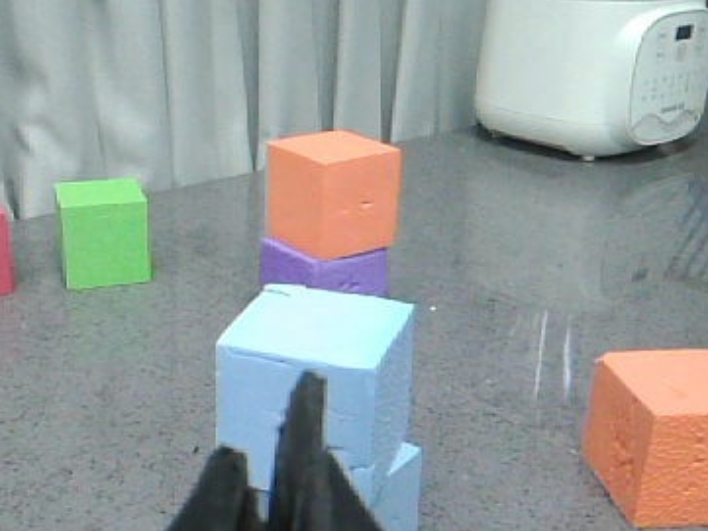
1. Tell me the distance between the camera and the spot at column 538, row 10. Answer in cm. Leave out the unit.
100.5
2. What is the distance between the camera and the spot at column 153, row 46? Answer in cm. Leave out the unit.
84.6
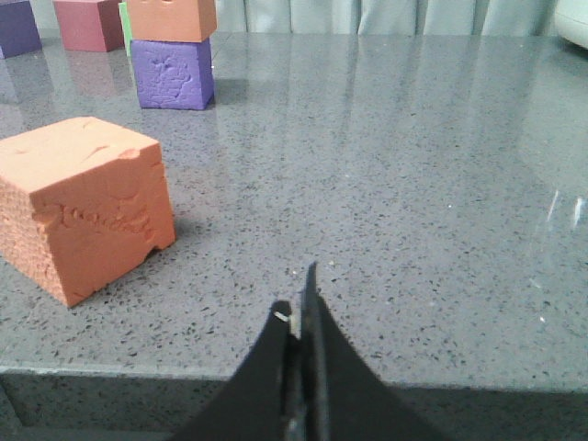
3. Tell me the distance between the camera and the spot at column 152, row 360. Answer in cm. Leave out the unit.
18.0
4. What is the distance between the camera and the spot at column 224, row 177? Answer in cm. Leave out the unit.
30.9
